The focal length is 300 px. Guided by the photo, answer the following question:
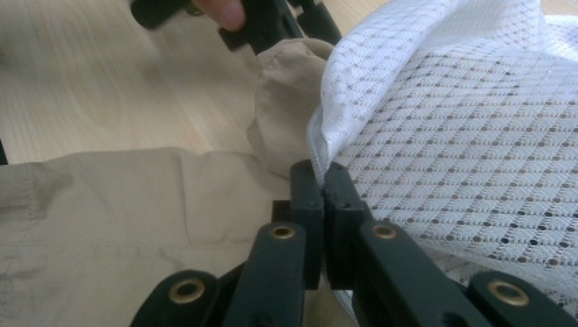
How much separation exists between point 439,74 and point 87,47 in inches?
10.27

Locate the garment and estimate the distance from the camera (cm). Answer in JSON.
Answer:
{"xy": [124, 205], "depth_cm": 18.2}

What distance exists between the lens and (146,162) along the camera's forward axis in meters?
0.196

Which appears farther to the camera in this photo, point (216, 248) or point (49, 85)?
point (49, 85)

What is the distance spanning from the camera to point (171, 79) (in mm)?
229

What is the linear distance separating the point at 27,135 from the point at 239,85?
0.146m

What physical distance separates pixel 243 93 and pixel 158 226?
0.379 feet

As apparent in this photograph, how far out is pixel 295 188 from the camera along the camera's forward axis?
8.9cm

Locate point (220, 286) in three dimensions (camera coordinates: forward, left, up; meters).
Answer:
(0.059, 0.014, -0.025)

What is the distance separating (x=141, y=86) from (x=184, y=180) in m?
0.087

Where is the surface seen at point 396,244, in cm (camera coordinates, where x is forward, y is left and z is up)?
(6.5, -2.4, -1.8)

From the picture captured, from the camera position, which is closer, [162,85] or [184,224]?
[184,224]

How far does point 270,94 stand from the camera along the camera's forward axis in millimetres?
160

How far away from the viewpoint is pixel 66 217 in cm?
17.4

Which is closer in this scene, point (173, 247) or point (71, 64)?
point (173, 247)

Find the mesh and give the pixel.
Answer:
(465, 136)

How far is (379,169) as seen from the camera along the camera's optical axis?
15.7 centimetres

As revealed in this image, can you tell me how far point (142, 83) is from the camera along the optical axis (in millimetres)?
224

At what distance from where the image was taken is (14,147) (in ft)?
0.623
